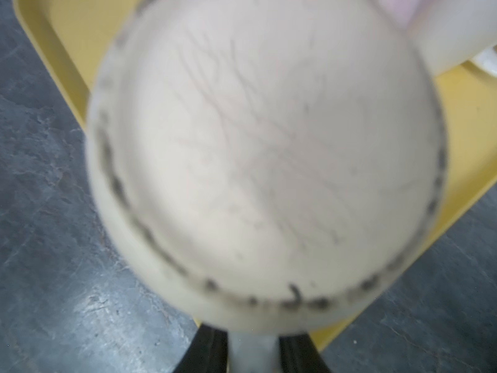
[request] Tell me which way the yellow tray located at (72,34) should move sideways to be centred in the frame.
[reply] Right.
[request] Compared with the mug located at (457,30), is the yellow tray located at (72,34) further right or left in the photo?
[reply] Left.
